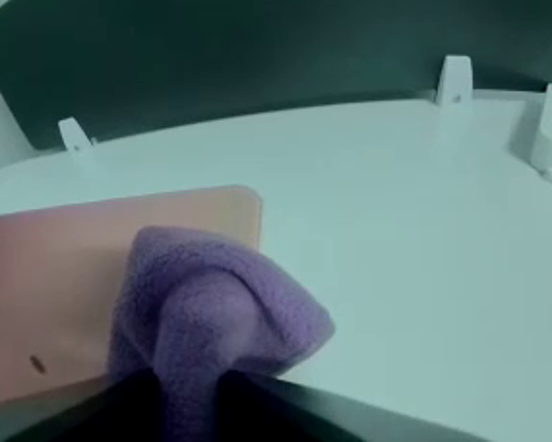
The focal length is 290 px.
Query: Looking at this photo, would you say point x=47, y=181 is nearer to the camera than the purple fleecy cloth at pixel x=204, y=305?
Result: no
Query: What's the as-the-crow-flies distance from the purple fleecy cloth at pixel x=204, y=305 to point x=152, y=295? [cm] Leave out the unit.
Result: 2.1
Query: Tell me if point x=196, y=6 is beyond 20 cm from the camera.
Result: yes
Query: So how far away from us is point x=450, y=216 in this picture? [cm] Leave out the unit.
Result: 19.6
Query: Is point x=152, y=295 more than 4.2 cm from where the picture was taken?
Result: yes
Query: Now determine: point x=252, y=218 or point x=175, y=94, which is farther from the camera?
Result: point x=175, y=94
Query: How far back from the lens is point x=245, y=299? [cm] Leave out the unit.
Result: 10.2
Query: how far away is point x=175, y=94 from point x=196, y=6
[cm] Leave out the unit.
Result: 11.2
